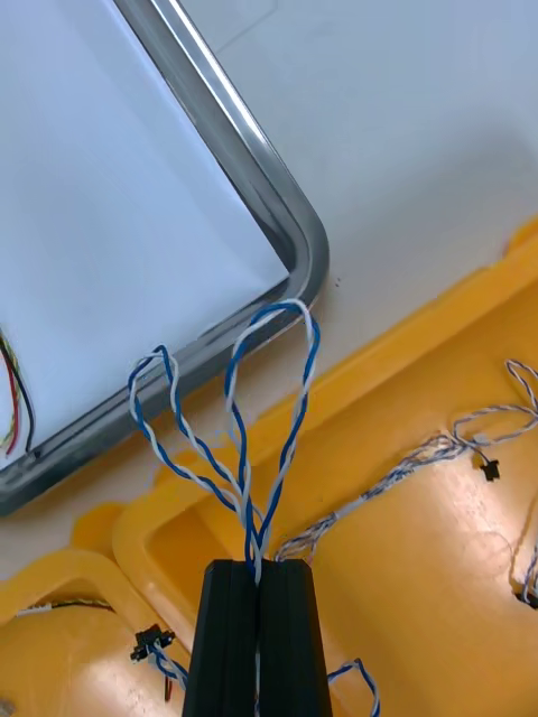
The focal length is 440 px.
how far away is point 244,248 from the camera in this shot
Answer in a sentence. In camera coordinates, point 244,248 has a depth of 244 mm.
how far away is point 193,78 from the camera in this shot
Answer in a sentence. In camera coordinates, point 193,78 has a depth of 219 mm.
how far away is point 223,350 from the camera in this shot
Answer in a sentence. In camera coordinates, point 223,350 has a depth of 225 mm.
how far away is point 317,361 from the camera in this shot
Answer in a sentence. In camera coordinates, point 317,361 has a depth of 259 mm.
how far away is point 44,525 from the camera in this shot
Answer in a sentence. In camera coordinates, point 44,525 has a depth of 270 mm.
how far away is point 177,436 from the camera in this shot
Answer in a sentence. In camera coordinates, point 177,436 has a depth of 264 mm.
